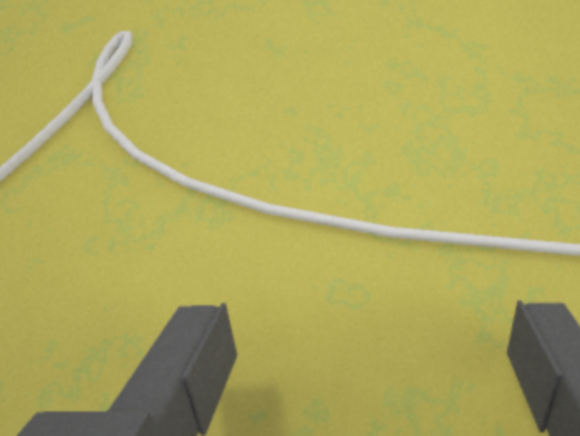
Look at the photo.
**How far does the surface at (x=327, y=322) lie from the point of view of this shot in millimeters?**
around 137 millimeters

**depth check: the surface at (x=105, y=179) beyond the surface at (x=310, y=285)? Answer yes or no.**
yes

**If I'm looking through this camera, how far away is the surface at (x=174, y=264) in millimeters?**
around 163 millimeters

**How far is the surface at (x=348, y=229) away from the surface at (x=105, y=179) in millimeters?**
around 108 millimeters

